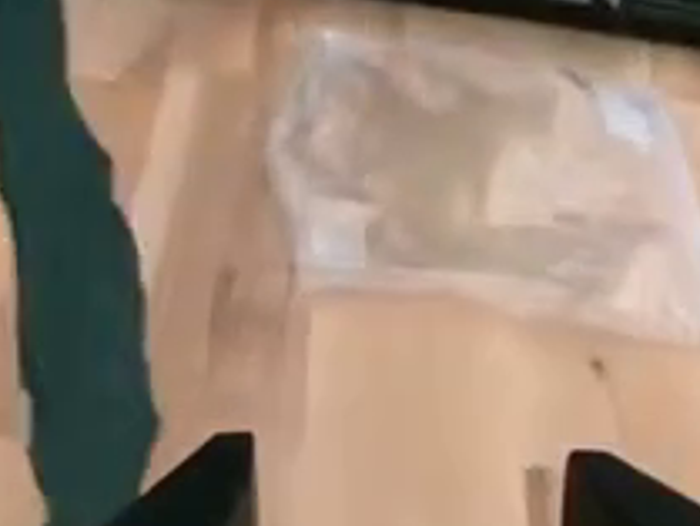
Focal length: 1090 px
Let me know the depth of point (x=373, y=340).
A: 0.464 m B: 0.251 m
A

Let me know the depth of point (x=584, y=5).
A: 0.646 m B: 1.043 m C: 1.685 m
A

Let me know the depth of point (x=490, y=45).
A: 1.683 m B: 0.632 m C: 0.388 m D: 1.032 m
B

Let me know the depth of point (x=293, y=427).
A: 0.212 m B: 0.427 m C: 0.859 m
B

